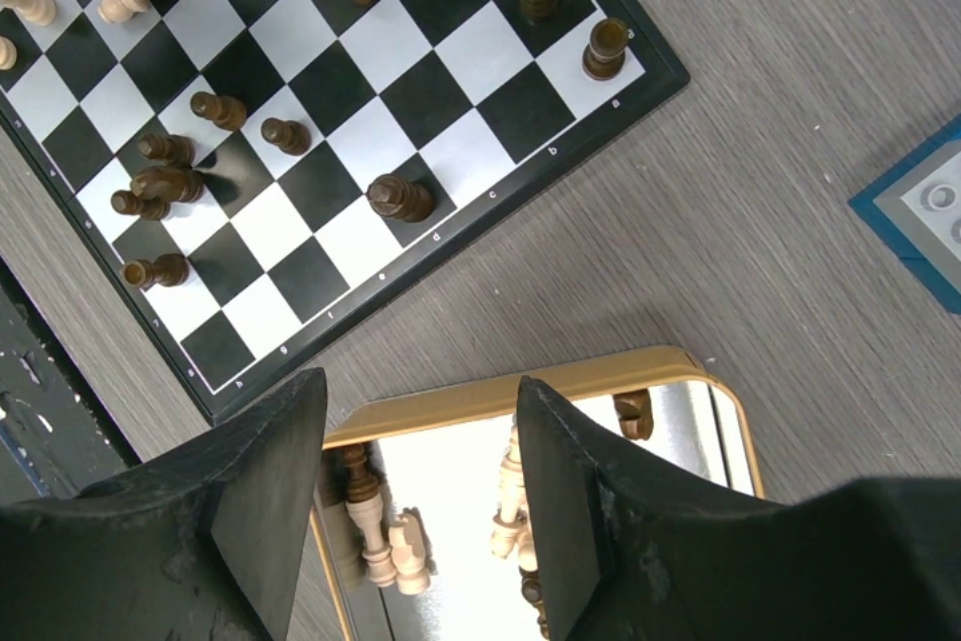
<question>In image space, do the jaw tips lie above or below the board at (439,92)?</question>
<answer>below</answer>
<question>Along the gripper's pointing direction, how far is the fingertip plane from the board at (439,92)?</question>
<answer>160 millimetres</answer>
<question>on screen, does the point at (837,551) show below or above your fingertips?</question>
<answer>below</answer>
